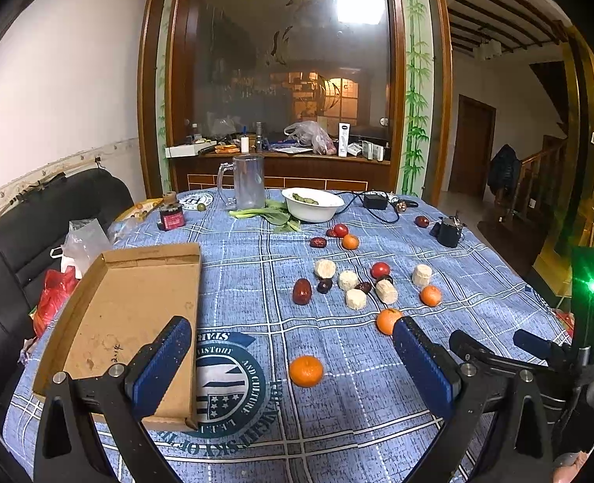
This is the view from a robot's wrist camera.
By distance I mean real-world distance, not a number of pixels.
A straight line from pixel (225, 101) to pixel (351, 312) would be 134.2 centimetres long.
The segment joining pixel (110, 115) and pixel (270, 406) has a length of 180.3 centimetres.
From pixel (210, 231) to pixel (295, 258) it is 21.8 centimetres.
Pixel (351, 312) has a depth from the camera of 31.3 centimetres.
